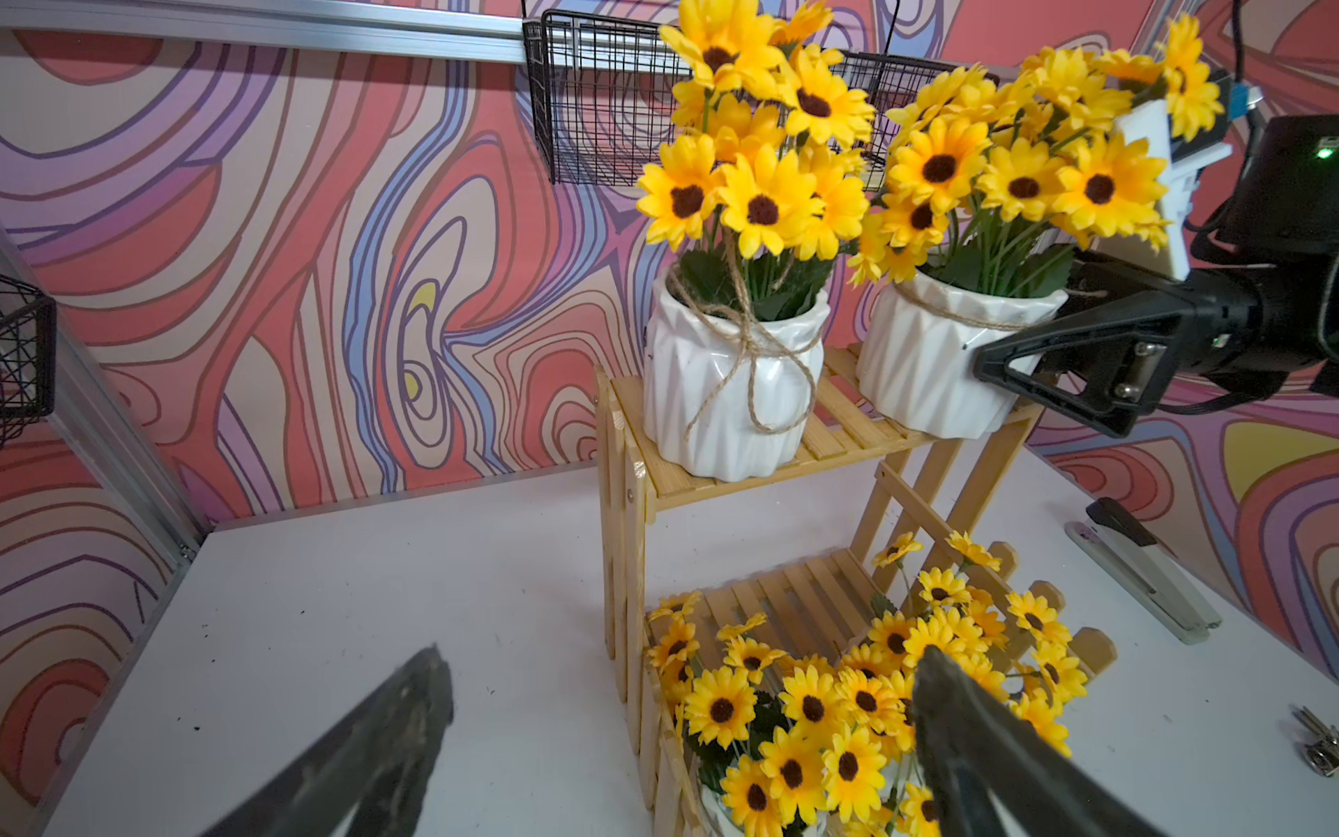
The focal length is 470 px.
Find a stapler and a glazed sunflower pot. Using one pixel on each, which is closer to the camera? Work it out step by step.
Stapler: pixel (1118, 542), depth ~ 55.8 cm
Glazed sunflower pot: pixel (918, 381), depth ~ 26.5 cm
Compare the depths: 26.5 < 55.8
Answer: glazed sunflower pot
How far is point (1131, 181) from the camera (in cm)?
18.4
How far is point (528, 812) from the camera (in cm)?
35.3
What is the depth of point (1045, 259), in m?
0.24
